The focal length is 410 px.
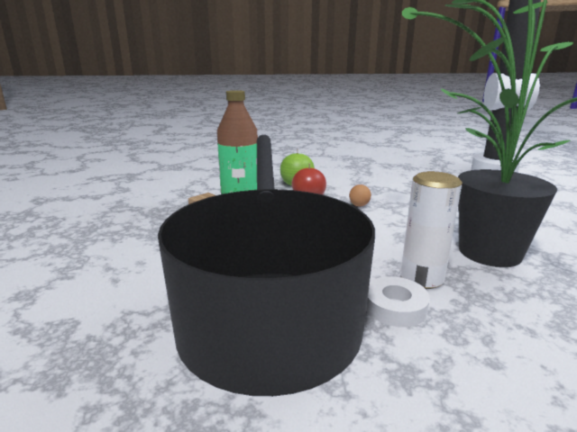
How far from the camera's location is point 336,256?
1.527ft

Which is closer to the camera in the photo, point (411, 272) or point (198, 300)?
point (198, 300)

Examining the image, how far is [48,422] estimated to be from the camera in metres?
0.317

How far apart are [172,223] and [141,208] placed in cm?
35.8

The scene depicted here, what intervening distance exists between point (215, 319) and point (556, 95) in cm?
268.6

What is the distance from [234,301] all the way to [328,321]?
7.8 centimetres

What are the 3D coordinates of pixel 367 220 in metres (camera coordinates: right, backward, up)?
(0.077, -0.396, -0.005)

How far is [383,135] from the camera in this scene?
1.313m

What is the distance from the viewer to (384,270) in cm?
53.1

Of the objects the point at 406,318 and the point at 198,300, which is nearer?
the point at 198,300

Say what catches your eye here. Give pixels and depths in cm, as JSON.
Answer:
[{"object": "ball", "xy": [360, 195], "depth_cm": 71.6}, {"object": "can", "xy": [430, 228], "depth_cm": 45.7}, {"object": "bottle", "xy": [237, 146], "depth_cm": 65.0}]

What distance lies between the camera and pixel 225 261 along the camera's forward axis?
1.602ft

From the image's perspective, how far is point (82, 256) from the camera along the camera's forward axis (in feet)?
1.844

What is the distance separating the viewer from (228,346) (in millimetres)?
324

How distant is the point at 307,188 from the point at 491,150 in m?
0.461

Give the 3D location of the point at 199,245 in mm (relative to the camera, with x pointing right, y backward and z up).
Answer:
(-99, -454, -33)

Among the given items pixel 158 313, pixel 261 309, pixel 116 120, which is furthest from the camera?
pixel 116 120

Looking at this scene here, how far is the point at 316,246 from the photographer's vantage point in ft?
1.583
